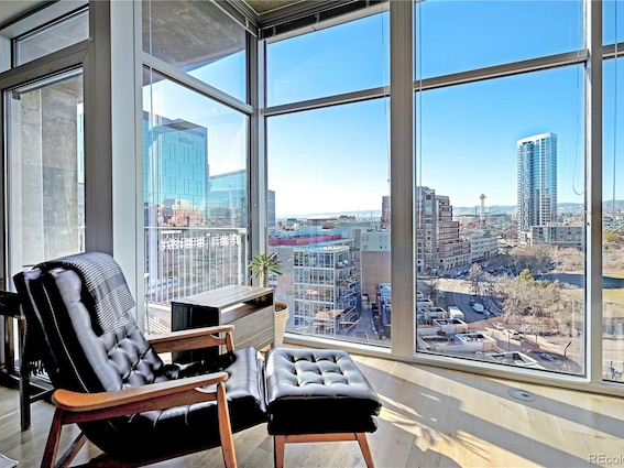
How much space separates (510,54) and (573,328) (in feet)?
6.97

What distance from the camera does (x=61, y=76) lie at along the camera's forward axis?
242 cm

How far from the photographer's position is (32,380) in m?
2.46

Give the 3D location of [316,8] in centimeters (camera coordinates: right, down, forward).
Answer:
(4, -217, 330)

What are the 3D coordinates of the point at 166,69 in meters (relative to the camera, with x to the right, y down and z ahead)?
(-1.12, -1.27, 2.64)

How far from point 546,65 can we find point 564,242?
4.32 ft

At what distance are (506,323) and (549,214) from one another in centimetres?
91

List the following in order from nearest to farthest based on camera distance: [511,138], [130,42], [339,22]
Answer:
[130,42] < [511,138] < [339,22]

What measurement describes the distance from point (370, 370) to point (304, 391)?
4.66 feet

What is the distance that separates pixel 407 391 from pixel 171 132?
2.66 m

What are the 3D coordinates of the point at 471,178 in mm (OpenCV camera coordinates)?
(1308, -452, 2844)

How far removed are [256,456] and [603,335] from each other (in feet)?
8.11

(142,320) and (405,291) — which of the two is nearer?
(142,320)

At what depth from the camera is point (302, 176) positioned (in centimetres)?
351

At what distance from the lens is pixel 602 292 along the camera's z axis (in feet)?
8.02

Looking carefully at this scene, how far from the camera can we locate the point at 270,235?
3.73 m

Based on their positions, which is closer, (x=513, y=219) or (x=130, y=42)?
(x=130, y=42)

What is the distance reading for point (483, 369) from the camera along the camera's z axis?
2.76 metres

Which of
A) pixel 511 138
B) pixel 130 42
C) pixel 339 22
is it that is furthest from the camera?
pixel 339 22

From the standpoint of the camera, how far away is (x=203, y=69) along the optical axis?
120 inches

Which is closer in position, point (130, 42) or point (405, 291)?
point (130, 42)

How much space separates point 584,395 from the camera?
242 cm

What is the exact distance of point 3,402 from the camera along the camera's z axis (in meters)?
2.25
